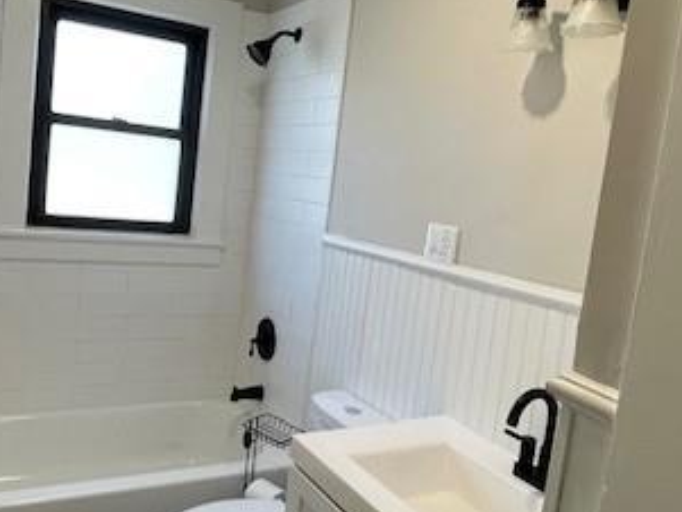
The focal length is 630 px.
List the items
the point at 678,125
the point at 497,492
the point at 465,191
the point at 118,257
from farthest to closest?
the point at 118,257, the point at 465,191, the point at 497,492, the point at 678,125

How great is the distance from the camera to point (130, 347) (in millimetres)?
2907

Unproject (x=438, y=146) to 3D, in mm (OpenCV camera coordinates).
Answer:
(294, -341, 1949)

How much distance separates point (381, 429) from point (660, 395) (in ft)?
3.58

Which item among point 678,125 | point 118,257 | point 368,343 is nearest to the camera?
point 678,125

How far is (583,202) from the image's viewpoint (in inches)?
59.9

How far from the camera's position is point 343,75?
2.39 meters

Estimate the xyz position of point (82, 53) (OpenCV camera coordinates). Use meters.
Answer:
(-1.14, -0.90, 2.69)

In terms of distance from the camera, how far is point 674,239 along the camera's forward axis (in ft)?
1.91

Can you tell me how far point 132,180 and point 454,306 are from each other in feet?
5.75

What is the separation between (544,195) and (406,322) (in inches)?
25.3

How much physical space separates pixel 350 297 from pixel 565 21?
3.94 ft

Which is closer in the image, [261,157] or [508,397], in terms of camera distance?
[508,397]

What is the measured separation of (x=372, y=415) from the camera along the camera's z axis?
6.99 feet

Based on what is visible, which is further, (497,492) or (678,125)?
(497,492)

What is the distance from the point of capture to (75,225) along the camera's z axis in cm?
276

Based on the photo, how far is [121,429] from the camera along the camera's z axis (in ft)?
9.53

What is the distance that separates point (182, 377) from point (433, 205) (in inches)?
66.5

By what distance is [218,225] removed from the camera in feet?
9.89

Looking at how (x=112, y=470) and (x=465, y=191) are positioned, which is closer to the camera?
(x=465, y=191)

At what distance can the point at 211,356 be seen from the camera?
3.11m

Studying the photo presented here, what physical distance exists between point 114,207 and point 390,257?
1.46m

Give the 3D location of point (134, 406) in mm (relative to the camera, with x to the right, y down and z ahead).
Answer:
(-980, 707, 2949)
